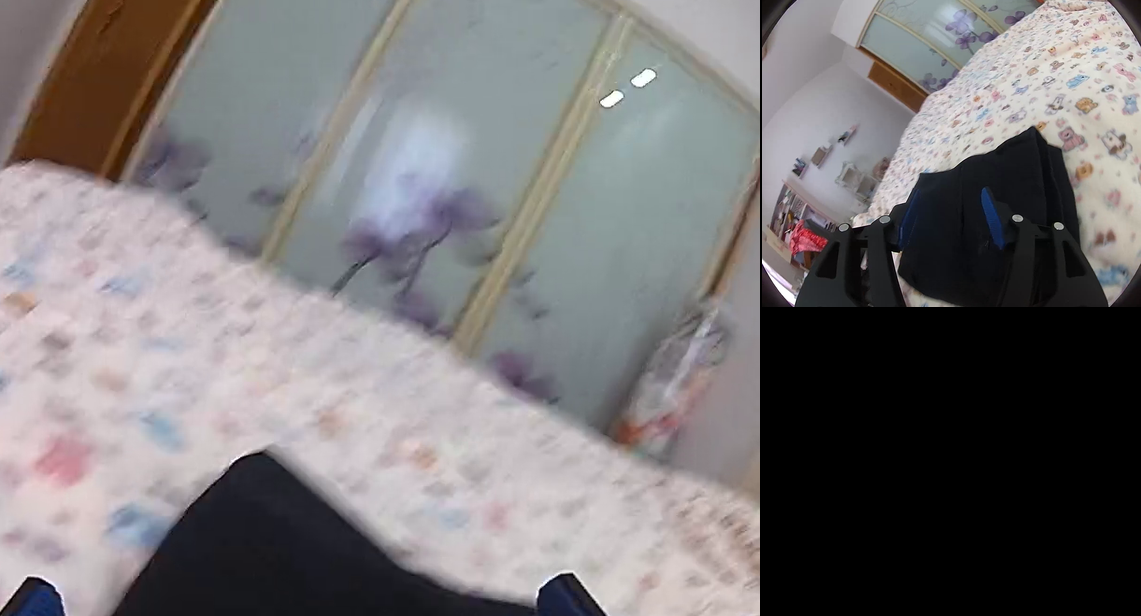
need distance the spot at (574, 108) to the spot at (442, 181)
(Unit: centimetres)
67
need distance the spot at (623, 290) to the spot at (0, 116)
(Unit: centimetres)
329
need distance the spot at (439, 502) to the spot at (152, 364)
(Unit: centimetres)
29
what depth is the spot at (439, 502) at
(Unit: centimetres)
50
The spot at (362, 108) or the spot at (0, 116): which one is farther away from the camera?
spot at (0, 116)
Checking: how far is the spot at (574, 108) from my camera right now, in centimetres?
225
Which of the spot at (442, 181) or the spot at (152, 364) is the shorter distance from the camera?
spot at (152, 364)
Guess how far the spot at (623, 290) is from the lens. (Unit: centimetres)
229
